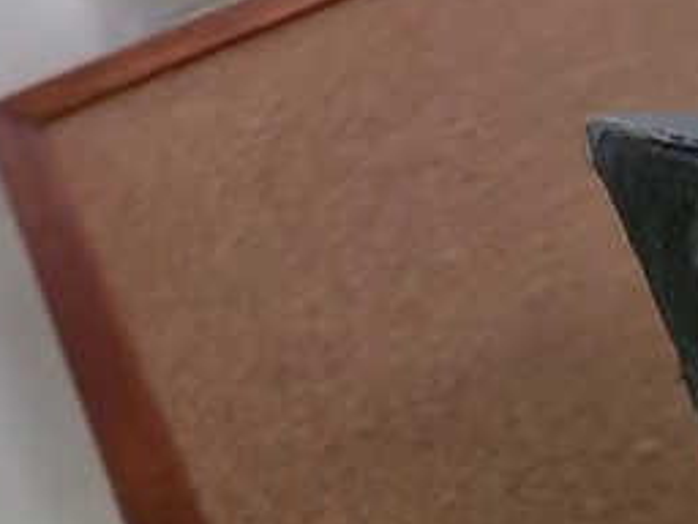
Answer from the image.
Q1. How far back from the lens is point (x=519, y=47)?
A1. 0.34 meters.

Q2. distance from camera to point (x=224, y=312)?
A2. 0.29 meters.

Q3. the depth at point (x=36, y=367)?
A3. 0.28 meters.

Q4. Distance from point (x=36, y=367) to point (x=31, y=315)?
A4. 0.02 meters.

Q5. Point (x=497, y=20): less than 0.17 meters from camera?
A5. No.

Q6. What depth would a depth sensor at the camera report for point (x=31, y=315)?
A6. 0.29 meters.

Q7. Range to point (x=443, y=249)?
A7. 0.30 meters.

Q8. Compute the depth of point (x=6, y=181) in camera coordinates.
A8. 0.32 meters.

